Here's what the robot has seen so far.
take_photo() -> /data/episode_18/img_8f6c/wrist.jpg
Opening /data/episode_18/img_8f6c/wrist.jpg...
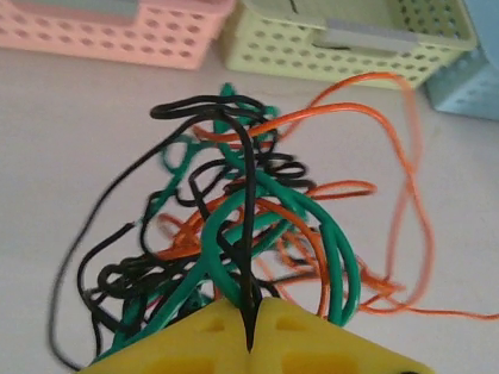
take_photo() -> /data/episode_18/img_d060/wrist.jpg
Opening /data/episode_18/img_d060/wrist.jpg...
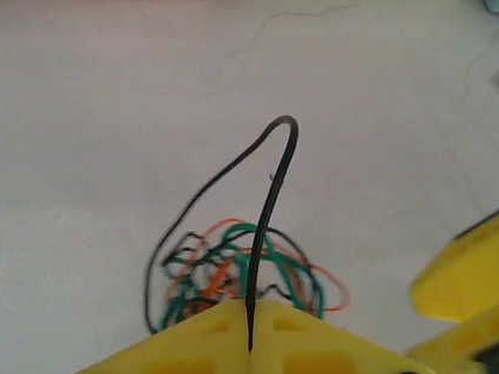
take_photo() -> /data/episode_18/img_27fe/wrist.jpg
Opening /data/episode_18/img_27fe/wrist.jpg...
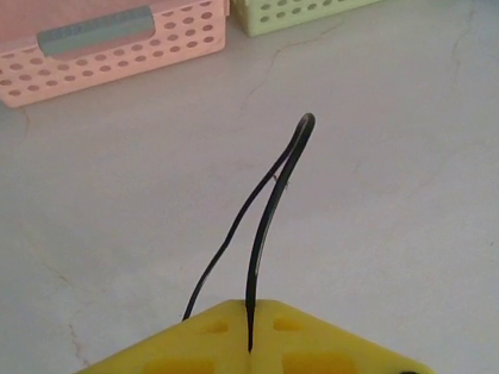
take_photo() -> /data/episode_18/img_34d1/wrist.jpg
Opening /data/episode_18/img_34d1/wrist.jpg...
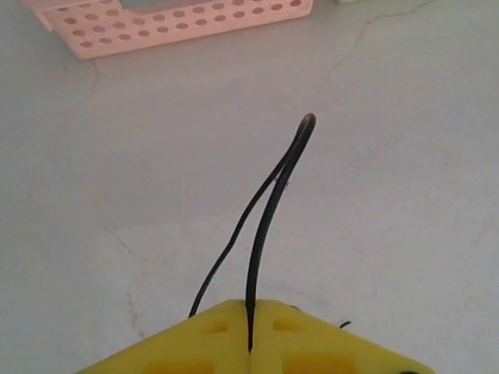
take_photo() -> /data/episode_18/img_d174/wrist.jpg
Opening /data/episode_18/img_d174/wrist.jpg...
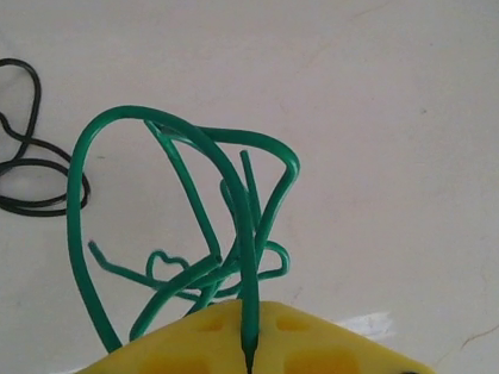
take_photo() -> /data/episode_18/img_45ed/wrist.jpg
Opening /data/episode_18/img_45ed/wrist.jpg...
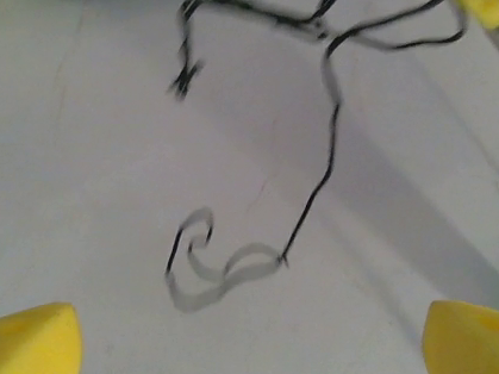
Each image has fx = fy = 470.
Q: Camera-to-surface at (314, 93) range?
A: 41.7cm
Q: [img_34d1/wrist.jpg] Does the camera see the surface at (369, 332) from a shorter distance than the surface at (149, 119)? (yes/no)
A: yes
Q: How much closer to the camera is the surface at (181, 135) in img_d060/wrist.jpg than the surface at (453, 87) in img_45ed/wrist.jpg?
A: 23.7cm
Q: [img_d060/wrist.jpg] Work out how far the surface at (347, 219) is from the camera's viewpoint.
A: 30.1cm
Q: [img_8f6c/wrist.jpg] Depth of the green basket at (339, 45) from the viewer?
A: 36.6cm
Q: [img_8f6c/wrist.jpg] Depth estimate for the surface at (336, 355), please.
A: 7.3cm
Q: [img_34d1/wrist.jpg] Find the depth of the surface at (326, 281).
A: 31.0cm
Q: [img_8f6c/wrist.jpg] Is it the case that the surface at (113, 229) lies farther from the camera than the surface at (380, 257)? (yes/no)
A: no
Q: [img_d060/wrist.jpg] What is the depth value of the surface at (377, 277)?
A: 29.3cm
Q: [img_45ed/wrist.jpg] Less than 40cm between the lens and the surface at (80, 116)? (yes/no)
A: yes
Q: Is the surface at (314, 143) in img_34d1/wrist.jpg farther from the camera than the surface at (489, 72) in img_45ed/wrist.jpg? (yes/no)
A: no
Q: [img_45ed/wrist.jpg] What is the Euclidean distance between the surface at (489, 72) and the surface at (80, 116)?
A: 51.2cm
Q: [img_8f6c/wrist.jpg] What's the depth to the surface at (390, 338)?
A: 34.3cm
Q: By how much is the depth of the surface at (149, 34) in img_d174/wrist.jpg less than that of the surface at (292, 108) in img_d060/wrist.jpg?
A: 10.3cm
